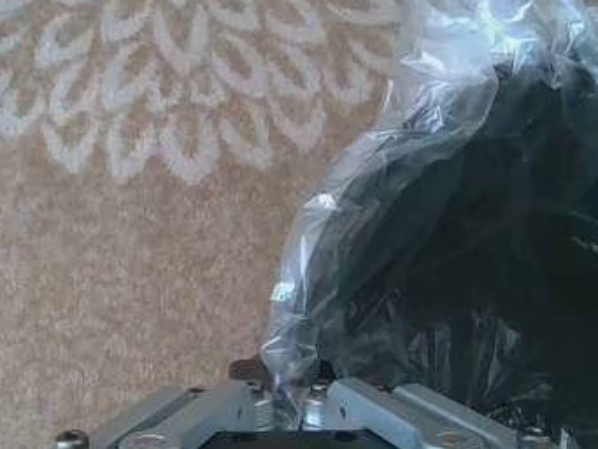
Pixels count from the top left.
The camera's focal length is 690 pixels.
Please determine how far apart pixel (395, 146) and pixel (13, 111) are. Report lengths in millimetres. 388 millimetres
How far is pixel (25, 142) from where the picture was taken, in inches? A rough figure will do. 19 inches
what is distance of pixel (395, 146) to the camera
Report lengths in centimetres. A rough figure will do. 18 centimetres
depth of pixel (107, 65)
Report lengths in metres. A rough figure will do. 0.51 metres
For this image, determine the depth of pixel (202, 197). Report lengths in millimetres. 475 millimetres
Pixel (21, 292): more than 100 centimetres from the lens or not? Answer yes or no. No
